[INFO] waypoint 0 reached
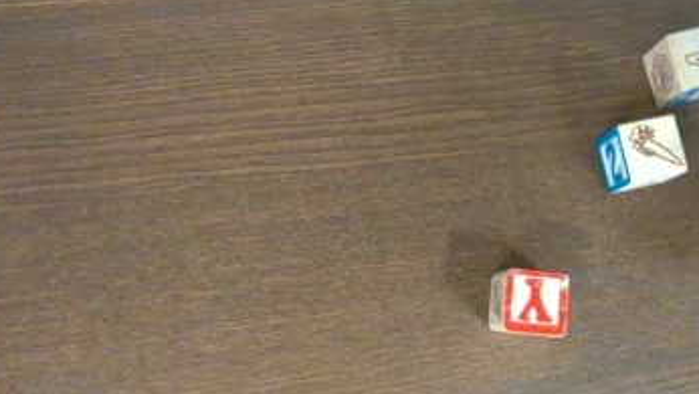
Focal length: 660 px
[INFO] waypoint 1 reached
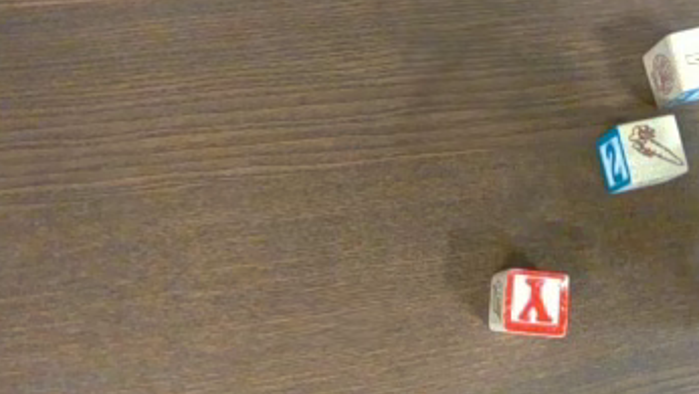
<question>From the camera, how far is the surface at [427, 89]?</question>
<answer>14.0 inches</answer>
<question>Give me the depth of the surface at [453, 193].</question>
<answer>13.6 inches</answer>
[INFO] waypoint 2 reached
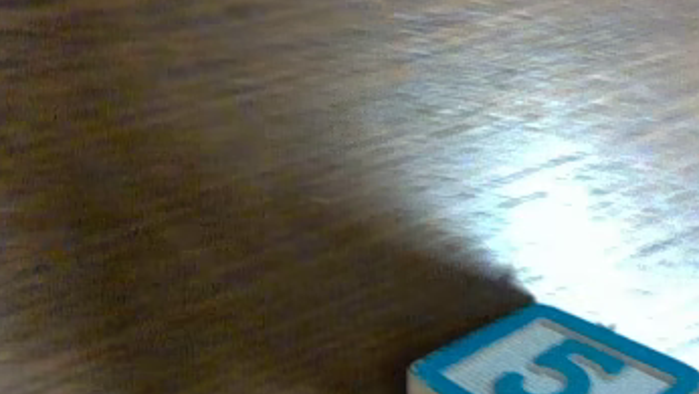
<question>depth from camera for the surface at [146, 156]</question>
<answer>2.9 inches</answer>
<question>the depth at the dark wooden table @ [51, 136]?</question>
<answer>2.7 inches</answer>
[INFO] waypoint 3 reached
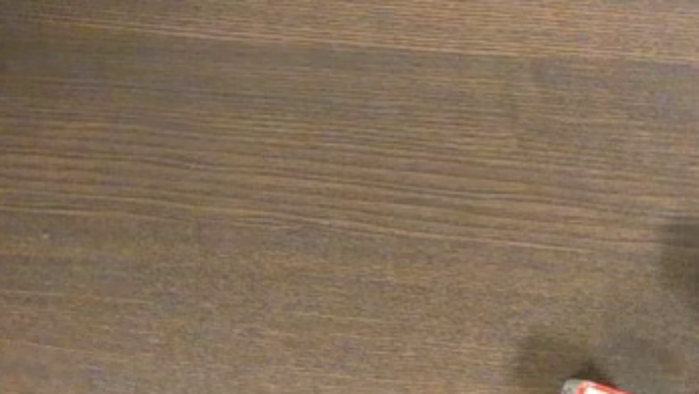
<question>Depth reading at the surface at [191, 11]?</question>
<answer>15.4 inches</answer>
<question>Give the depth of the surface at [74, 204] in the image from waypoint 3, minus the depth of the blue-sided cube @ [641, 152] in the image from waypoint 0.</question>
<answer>2.1 inches</answer>
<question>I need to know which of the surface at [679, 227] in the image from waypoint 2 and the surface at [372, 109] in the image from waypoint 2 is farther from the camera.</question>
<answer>the surface at [679, 227] in the image from waypoint 2</answer>
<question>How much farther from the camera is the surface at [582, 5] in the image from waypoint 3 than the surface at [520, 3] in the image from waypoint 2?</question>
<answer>10.9 inches</answer>
